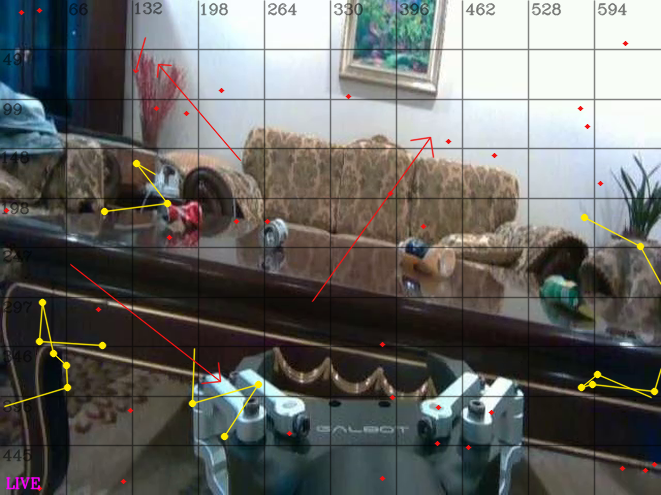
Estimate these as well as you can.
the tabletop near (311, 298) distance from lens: 0.64 metres.
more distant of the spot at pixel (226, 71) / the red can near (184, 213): The spot at pixel (226, 71).
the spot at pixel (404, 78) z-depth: 2.59 metres.
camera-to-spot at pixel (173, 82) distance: 2.64 metres.
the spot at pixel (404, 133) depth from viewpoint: 2.63 metres.
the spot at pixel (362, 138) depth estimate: 2.65 metres.
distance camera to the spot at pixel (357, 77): 2.60 metres.
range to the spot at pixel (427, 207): 2.33 metres.
